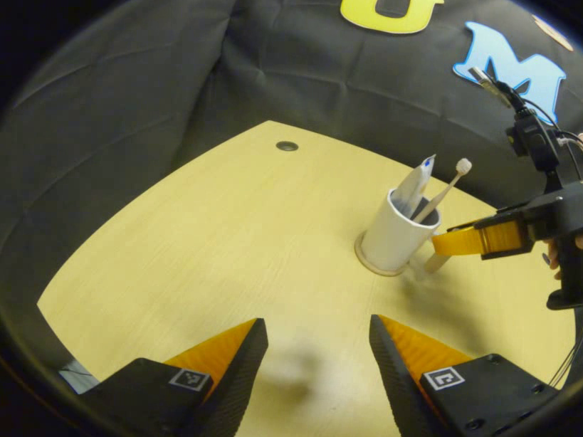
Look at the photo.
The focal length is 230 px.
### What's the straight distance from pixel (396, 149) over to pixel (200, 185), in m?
About 0.660 meters

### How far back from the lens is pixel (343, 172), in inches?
About 21.3 inches

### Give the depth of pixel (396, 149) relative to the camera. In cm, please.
About 71.3 centimeters

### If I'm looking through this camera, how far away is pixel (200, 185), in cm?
About 41.9 centimeters

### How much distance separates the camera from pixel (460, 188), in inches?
About 26.0 inches

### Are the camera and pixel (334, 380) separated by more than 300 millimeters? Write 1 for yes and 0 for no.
0

